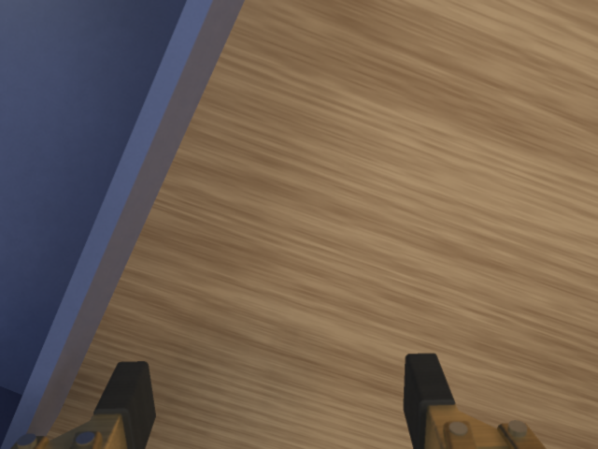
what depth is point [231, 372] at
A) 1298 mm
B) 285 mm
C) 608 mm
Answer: B
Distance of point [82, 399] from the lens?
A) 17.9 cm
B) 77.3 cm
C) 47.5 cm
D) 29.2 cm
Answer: D
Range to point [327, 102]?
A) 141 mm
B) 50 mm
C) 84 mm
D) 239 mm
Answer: D
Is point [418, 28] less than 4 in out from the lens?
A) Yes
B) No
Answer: B
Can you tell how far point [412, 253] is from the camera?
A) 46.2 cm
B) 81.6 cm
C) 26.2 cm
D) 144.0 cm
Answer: C
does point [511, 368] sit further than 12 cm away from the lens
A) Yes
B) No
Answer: A
